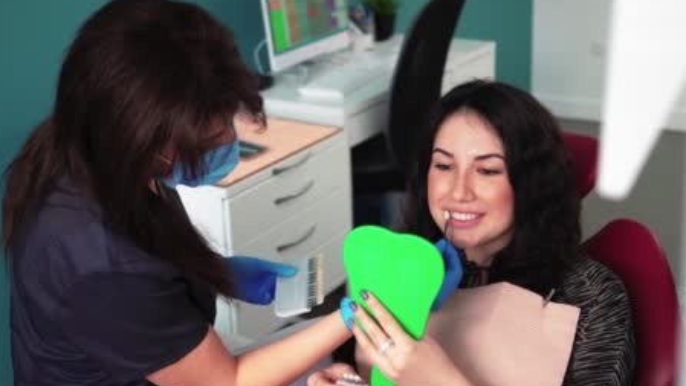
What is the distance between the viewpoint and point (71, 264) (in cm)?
127

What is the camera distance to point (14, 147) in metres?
2.42

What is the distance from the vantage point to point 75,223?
1287 millimetres

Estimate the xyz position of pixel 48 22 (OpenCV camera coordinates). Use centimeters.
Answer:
(-80, -46, 246)

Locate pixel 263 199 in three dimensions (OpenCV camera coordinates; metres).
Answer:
(-0.22, 0.02, 2.54)

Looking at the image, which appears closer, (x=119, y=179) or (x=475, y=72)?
(x=119, y=179)

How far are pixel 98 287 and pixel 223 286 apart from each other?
24 centimetres

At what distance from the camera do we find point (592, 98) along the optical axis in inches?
192

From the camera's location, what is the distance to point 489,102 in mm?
1441

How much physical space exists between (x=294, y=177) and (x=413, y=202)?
3.55ft

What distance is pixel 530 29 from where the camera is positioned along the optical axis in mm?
4997

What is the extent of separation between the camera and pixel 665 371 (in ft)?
4.38

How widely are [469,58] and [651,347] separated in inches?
92.0

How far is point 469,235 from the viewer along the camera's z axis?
1.46 metres

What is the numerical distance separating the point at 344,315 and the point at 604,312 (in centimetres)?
39

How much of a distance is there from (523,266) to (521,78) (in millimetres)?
3768

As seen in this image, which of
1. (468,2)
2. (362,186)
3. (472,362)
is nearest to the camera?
(472,362)

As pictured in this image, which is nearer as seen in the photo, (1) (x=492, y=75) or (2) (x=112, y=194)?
(2) (x=112, y=194)

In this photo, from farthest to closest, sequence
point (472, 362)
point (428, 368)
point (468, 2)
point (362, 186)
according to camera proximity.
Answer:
point (468, 2) → point (362, 186) → point (472, 362) → point (428, 368)

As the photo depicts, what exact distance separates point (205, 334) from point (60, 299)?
208 millimetres

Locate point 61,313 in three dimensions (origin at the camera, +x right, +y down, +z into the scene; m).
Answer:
(-0.39, 0.17, 1.28)

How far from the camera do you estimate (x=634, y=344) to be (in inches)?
53.5

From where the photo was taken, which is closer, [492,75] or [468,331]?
[468,331]
